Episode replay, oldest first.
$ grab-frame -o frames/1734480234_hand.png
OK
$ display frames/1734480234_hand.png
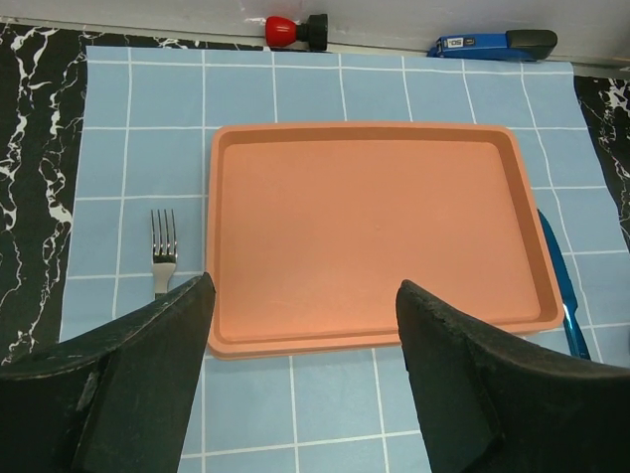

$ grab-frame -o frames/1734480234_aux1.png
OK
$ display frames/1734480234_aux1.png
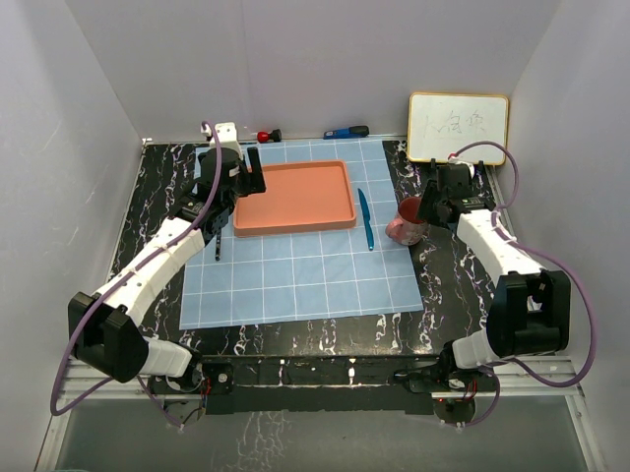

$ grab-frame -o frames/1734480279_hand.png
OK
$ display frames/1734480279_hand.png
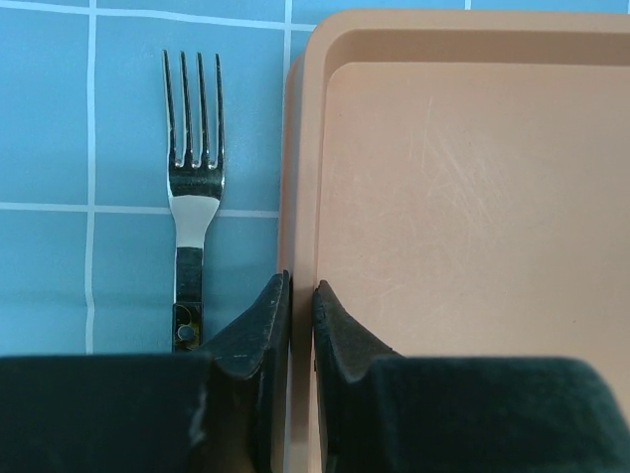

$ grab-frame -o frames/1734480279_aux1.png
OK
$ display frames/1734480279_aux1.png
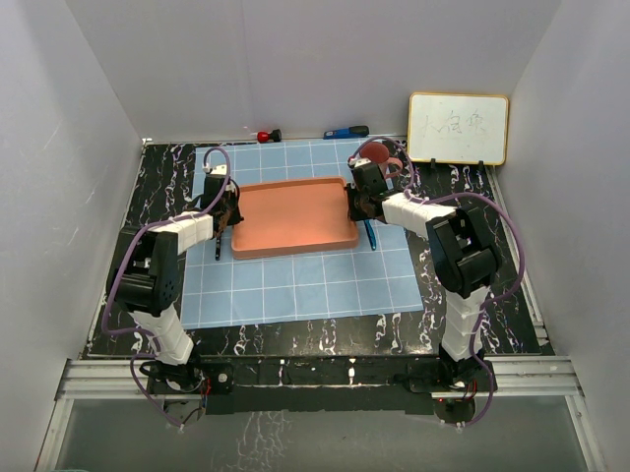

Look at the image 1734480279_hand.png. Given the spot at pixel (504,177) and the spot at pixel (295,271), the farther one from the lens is the spot at pixel (504,177).
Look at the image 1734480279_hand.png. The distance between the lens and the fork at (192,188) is 16.5 centimetres.
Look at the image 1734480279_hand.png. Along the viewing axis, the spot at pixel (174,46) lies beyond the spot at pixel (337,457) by 10.2 centimetres.
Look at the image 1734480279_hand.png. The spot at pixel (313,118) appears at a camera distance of 14.0 centimetres.
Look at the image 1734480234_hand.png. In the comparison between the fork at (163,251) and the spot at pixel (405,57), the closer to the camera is the fork at (163,251).
